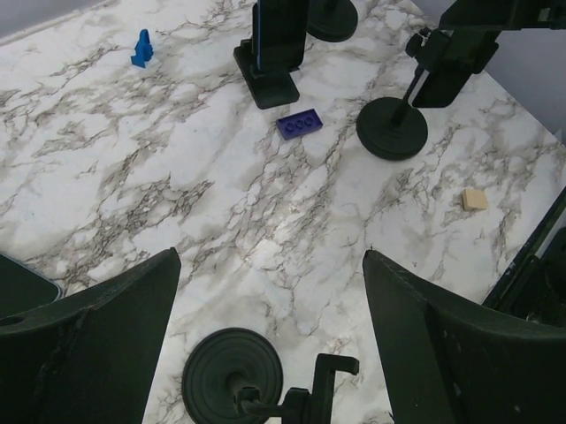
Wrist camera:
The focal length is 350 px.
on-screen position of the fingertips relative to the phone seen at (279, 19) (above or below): below
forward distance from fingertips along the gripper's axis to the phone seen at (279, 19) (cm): 39.1
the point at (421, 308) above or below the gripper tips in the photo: below
